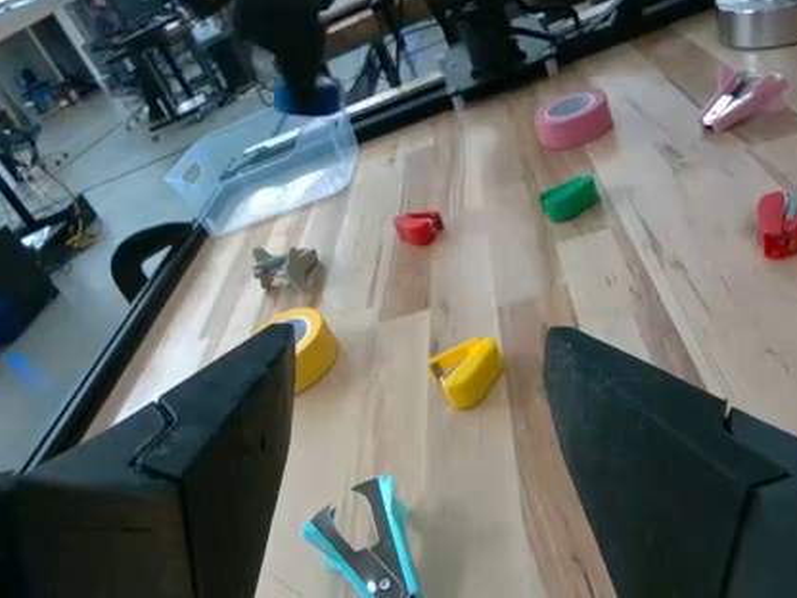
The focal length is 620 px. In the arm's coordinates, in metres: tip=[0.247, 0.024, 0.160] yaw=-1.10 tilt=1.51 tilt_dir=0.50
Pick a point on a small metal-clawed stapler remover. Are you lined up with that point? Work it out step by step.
Small metal-clawed stapler remover: at (376, 568)
Where the gripper would land if lowered straight down: below the picture
Error right in the picture ≈ -0.070 m
Error up in the picture ≈ 0.089 m
Picture right, in the arm's axes = (cos(yaw), sin(yaw)) = (cos(-1.10), sin(-1.10)) = (0.454, -0.891)
Picture up, in the arm's axes = (-sin(yaw), cos(yaw)) = (0.891, 0.454)
Move = error right × picture right + error up × picture up = -0.070 × (0.454, -0.891) + 0.089 × (0.891, 0.454) = (0.048, 0.103) m
New position = tip + move = (0.247, 0.024) + (0.048, 0.103) = (0.295, 0.127) m
Distance to move = √(0.048² + 0.103²) = 0.114 m
Lined up (within 0.02 m)? 0.114 ≥ 0.02, so no
